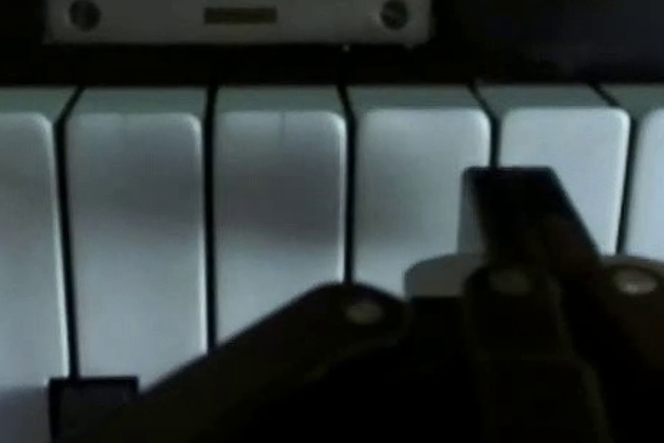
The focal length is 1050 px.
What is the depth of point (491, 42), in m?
0.19
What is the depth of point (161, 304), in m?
0.18
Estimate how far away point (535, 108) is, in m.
0.17
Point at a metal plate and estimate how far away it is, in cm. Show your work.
Position in the image: (240, 15)
Edges: (45, 13), (430, 13)
Apparent size = 430 - 45 = 385 px
Actual size: about 6.8 cm
Depth = focal length * actual size / apparent size = 1050 * 6.8 / 385 = 18.5 cm
